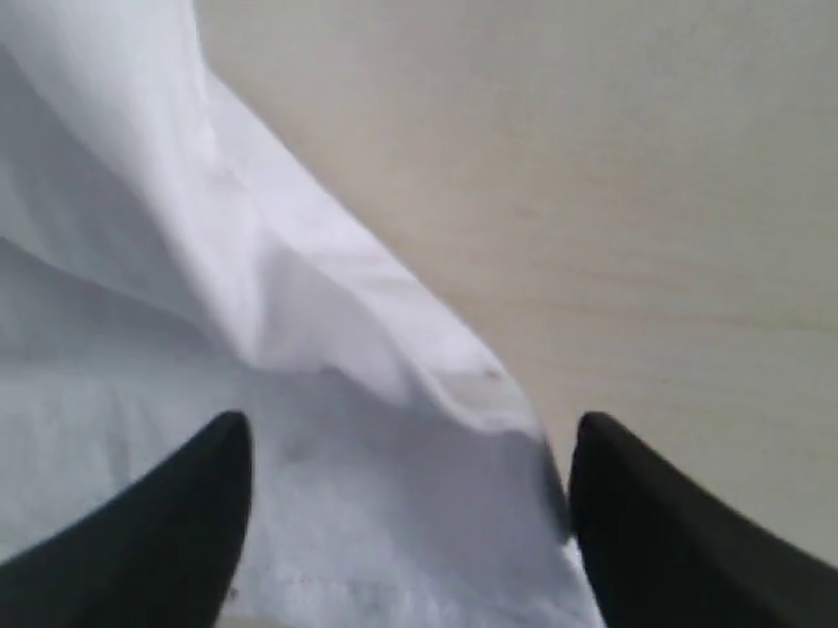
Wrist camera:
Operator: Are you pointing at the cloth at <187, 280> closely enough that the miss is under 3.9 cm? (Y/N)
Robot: N.
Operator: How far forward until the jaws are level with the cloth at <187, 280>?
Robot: Something like 2.9 cm.
